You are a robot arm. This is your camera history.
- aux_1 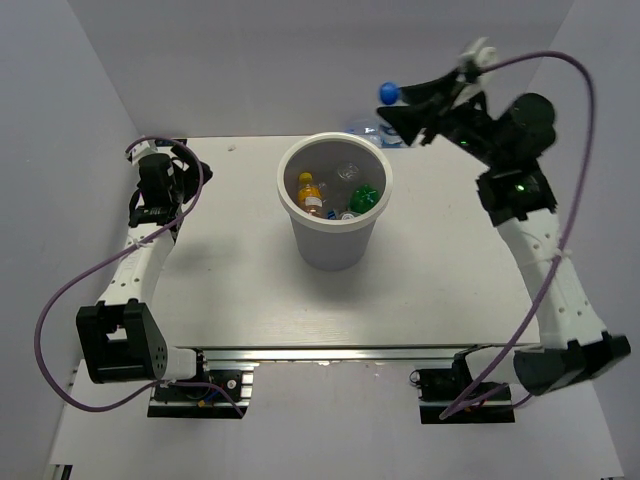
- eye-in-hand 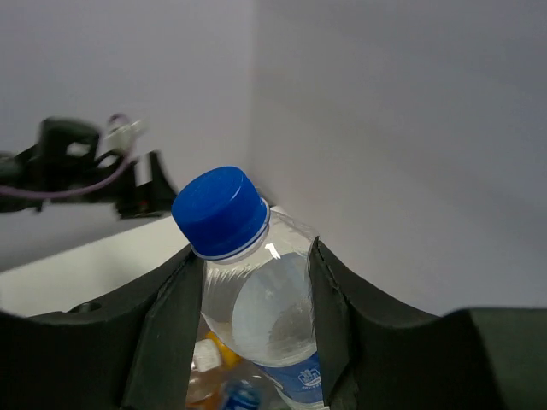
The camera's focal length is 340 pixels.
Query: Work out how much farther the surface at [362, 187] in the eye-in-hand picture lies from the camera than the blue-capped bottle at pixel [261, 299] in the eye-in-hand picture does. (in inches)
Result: Approximately 22.7 inches
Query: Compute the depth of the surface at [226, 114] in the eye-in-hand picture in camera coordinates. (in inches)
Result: Approximately 36.1 inches
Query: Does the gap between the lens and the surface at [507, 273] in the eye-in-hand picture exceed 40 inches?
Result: No
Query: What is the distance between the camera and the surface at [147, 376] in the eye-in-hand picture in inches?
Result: Approximately 3.0 inches
